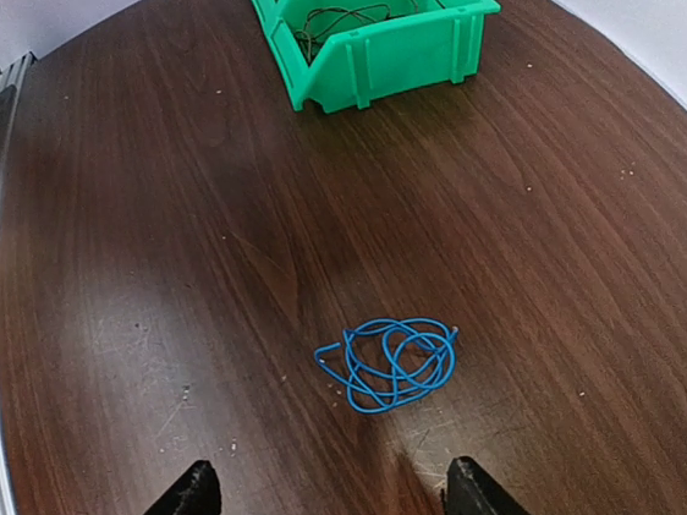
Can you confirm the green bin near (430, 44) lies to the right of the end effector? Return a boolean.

True

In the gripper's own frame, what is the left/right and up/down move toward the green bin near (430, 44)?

The gripper should go 80 mm right and 128 mm up.

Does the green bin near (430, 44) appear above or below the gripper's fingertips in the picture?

In the picture, the green bin near (430, 44) is above the gripper's fingertips.

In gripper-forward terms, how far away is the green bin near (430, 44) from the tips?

274 mm or so.

